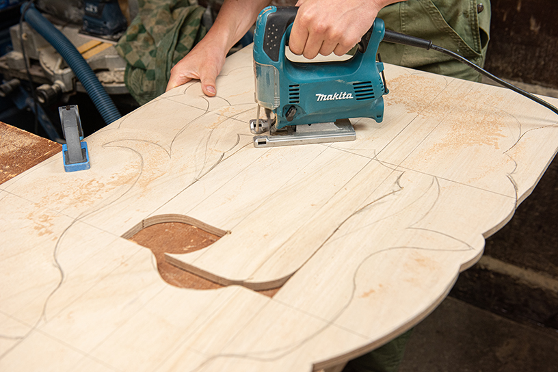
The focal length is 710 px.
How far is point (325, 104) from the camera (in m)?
1.108
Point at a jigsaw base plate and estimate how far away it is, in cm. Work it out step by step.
Pixel: (305, 134)
Edge pixels: (254, 137), (354, 131)
Span in the image = sqrt((354 - 254)**2 + (137 - 131)**2) = 100 px
True span ~ 15.9 cm
Distance from the camera = focal length * true span / span in the image = 710 * 15.9 / 100 = 112.9 cm
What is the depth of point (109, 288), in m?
0.859
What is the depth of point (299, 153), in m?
1.097
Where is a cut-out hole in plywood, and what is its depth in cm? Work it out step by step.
Pixel: (178, 243)
Edge pixels: (139, 223), (272, 295)
Span in the image = sqrt((272 - 139)**2 + (295 - 223)**2) = 151 px
True span ~ 20.3 cm
Distance from the camera = focal length * true span / span in the image = 710 * 20.3 / 151 = 95.5 cm
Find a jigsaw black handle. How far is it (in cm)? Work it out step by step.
Pixel: (282, 27)
Edge pixels: (265, 28), (369, 39)
Span in the image = sqrt((369 - 265)**2 + (39 - 28)**2) = 105 px
True span ~ 15.3 cm
Distance from the camera = focal length * true span / span in the image = 710 * 15.3 / 105 = 103.5 cm
